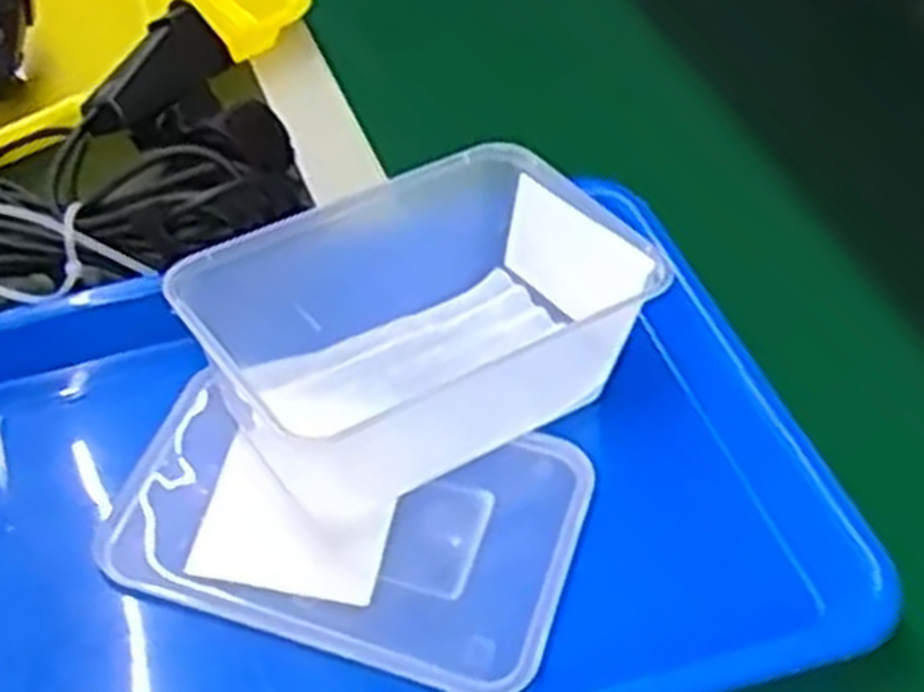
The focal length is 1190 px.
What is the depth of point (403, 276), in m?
0.445
